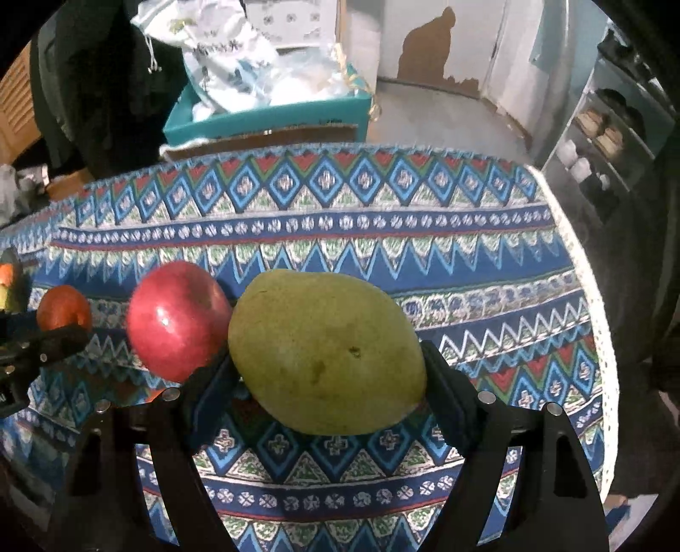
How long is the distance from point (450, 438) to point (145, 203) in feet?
0.988

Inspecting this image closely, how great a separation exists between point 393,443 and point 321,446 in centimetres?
4.7

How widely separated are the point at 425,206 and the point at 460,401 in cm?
18.6

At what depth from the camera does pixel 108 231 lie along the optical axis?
0.663 ft

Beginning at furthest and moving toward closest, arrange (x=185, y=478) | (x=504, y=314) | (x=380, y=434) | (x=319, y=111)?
1. (x=319, y=111)
2. (x=504, y=314)
3. (x=380, y=434)
4. (x=185, y=478)

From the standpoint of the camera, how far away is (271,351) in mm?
86

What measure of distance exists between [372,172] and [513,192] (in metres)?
0.151

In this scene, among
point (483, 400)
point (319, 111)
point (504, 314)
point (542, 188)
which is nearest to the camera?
point (483, 400)

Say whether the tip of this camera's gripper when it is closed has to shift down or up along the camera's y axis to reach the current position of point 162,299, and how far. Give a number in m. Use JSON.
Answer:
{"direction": "up", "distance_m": 0.024}

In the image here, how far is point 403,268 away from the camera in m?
0.199

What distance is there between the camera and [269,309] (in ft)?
0.301

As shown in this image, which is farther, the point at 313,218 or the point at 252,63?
the point at 252,63

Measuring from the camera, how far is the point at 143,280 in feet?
0.411

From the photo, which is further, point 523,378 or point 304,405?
point 523,378

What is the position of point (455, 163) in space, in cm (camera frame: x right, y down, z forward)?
(12.8, -11.3, 22.7)

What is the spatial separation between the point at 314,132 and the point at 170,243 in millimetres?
301

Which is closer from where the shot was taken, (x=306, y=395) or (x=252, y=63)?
(x=306, y=395)

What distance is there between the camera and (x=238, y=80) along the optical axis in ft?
1.144

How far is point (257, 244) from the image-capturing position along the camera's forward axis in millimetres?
206

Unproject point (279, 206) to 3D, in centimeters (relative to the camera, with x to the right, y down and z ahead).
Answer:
(-4.3, -5.8, 21.7)

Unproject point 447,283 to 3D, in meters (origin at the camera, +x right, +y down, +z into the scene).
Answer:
(0.094, 0.006, 0.192)

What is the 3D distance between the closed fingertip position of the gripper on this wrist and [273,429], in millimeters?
75

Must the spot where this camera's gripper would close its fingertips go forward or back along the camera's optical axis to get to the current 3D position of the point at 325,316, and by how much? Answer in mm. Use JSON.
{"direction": "back", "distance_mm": 42}

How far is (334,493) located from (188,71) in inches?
23.42

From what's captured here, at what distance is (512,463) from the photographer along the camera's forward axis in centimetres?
11.8

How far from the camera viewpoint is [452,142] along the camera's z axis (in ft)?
3.002

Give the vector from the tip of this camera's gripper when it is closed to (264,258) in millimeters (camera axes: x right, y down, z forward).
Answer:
(-52, -49, 72)
